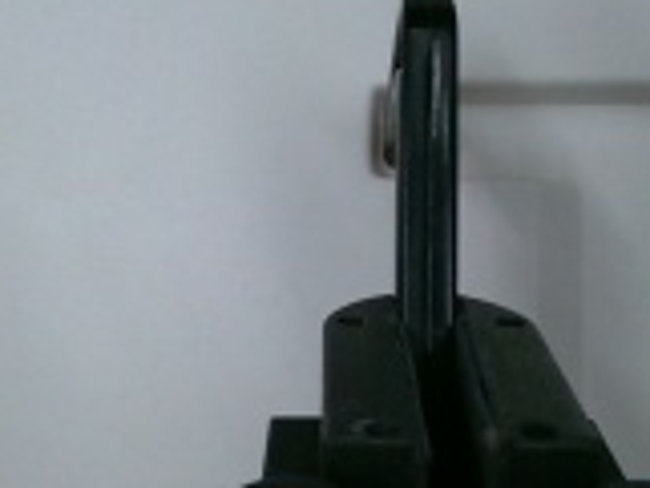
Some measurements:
> How far from the lid located at column 123, row 219 is the thin handle located at column 425, row 123?
Roughly 6.6 cm.
> Which of these two is further from the camera: the thin handle located at column 425, row 123, the lid located at column 123, row 219?
The lid.
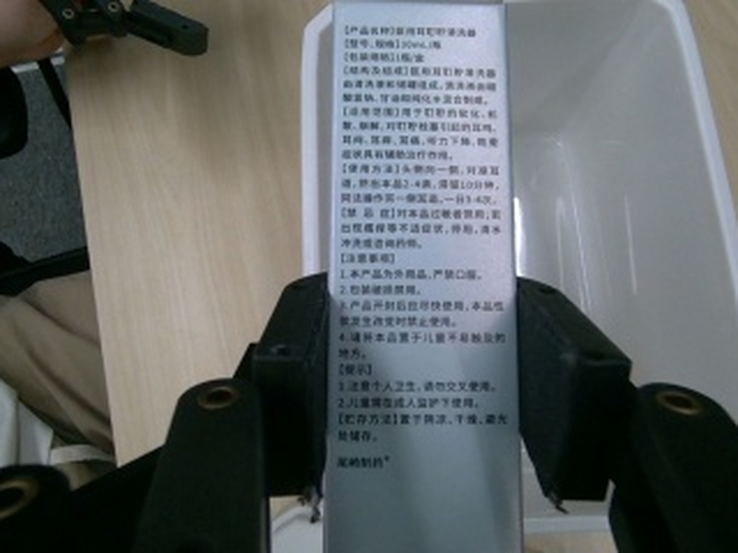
> How far from the box located at column 418, row 231 is pixel column 508, row 222?
Roughly 1.5 cm.
> Which of these two is further from the camera: the box located at column 418, row 231, pixel column 77, row 146?
Pixel column 77, row 146.
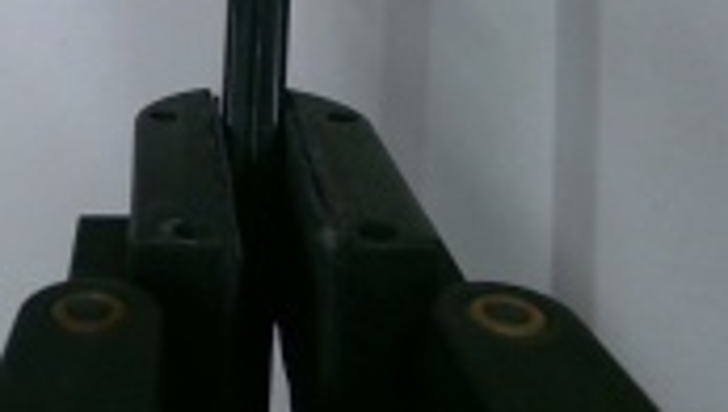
> How far from pixel column 511, row 241 is pixel column 650, row 39?
Roughly 4.3 cm.
> Which of these two is further from the camera: pixel column 199, row 250, pixel column 650, row 39?
Pixel column 650, row 39.
